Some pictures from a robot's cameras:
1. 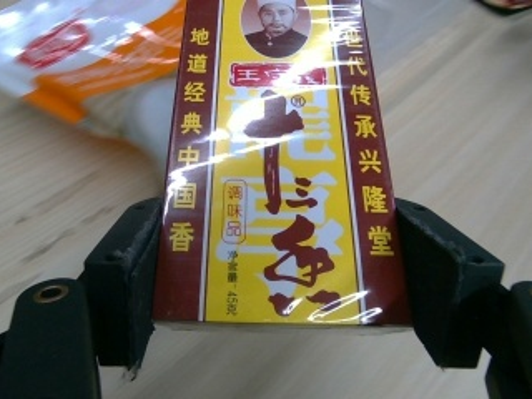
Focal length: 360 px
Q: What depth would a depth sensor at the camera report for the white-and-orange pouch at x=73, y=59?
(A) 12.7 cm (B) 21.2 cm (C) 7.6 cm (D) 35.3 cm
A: (B)
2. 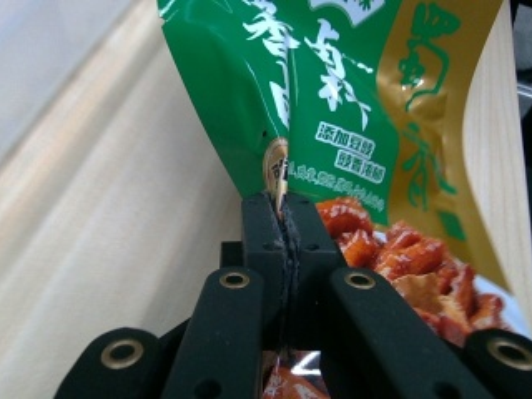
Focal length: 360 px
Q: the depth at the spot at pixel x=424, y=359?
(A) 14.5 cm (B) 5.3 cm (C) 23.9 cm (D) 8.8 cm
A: (B)
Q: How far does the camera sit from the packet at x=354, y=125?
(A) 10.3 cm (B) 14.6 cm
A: (B)
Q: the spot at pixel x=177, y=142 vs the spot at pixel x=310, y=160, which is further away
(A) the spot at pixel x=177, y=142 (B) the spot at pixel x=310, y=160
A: (A)
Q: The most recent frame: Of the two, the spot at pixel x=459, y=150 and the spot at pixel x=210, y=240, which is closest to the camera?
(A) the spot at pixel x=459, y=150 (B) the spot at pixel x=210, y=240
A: (B)
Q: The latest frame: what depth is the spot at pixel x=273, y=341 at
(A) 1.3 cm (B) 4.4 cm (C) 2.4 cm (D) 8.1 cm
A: (D)
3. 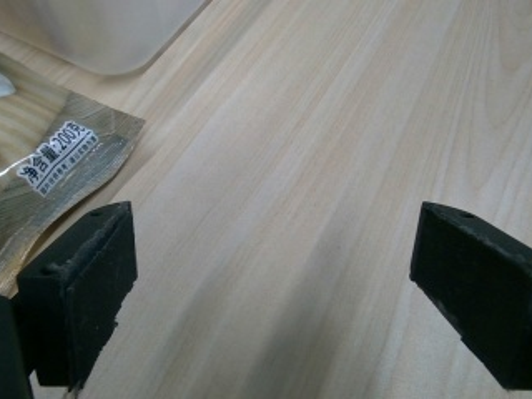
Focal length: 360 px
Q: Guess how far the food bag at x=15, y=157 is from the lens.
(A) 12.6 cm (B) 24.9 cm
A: (A)
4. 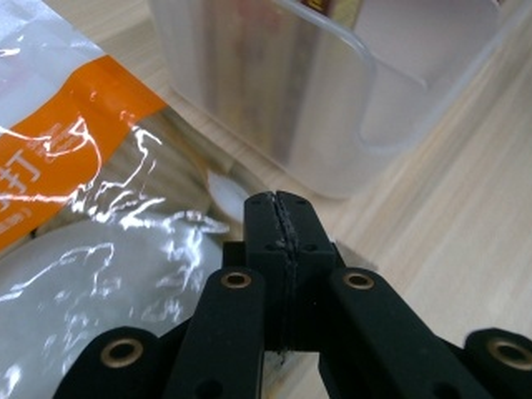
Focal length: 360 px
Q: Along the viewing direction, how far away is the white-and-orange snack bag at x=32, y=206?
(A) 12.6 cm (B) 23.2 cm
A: (A)
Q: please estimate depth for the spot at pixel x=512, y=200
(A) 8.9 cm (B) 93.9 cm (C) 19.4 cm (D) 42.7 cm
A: (C)
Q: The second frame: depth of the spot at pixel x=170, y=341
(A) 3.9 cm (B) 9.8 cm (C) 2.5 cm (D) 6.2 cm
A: (D)
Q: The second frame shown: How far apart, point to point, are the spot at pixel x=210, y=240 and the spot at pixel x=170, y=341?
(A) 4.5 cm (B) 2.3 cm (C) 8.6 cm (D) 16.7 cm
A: (C)
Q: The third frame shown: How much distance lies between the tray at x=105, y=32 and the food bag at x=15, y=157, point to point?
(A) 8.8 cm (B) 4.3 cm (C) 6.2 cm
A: (C)
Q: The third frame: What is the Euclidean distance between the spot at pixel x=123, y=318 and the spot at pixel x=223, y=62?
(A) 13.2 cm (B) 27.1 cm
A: (A)
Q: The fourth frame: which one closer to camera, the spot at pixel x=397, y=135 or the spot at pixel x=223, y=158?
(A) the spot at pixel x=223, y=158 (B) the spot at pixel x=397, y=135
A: (A)
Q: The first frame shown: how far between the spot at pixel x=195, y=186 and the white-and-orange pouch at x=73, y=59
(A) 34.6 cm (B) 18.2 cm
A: (B)
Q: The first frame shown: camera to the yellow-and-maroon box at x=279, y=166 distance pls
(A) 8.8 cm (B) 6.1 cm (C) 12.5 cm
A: (A)
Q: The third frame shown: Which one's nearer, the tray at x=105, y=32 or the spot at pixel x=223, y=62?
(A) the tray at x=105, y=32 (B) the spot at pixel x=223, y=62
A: (A)
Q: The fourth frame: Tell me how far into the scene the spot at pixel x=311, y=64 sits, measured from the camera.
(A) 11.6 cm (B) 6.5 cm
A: (A)
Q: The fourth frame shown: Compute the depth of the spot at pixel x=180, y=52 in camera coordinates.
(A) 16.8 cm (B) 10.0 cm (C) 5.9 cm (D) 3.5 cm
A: (A)
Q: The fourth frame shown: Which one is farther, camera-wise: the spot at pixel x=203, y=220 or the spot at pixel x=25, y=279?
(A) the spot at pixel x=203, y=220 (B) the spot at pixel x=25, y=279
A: (A)
